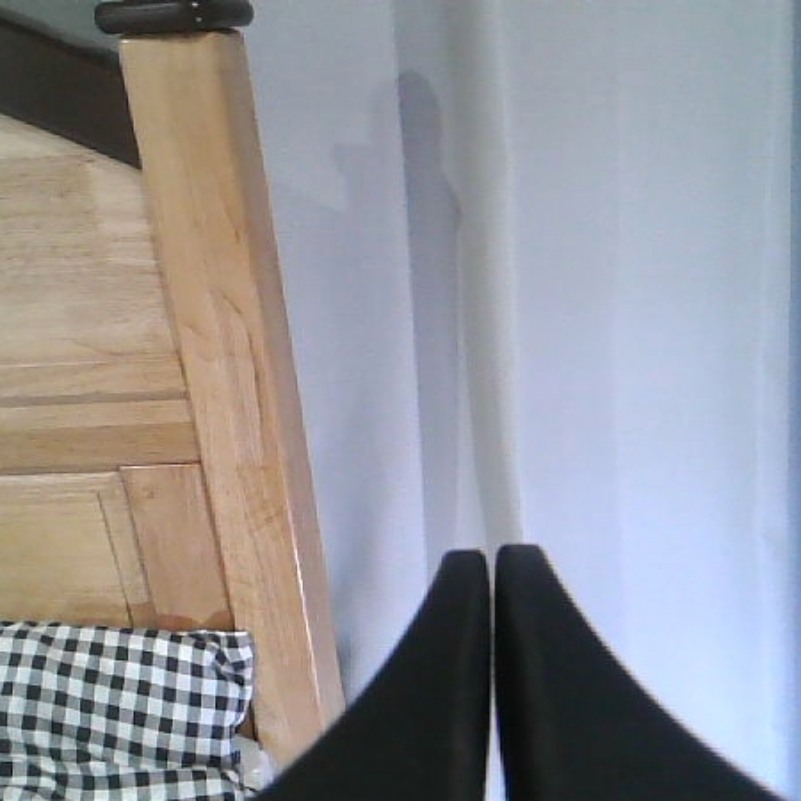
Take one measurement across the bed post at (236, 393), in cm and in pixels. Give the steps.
Real span ≈ 7.5 cm
Opposite edges: (191, 402), (294, 383)
Span in the image = √((294 − 191)² + (402 − 383)²) = 105 px
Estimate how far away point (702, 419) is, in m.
0.82
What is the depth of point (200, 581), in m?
0.68
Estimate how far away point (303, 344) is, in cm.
82.6
